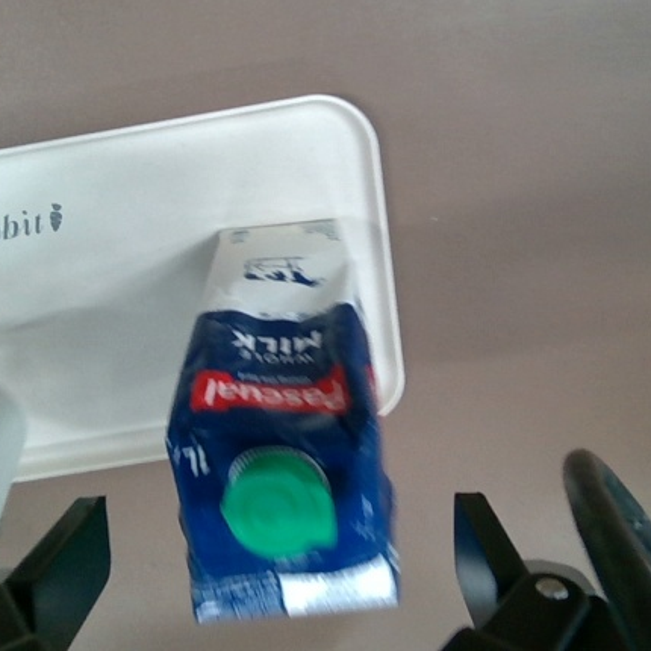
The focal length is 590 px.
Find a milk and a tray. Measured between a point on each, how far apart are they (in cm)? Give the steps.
Milk: pixel (279, 454), depth ≈ 18.1 cm
Tray: pixel (106, 305), depth ≈ 37.2 cm
Gap in the image plane ≈ 13.0 cm
Depth gap = 37.2 - 18.1 = 19.1 cm
Total distance = √(gap in the image plane² + depth gap²) = √(13.0² + 19.1²) = 23.1 cm
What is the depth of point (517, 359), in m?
0.407
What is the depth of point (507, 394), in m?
0.418
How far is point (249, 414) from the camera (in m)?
0.194
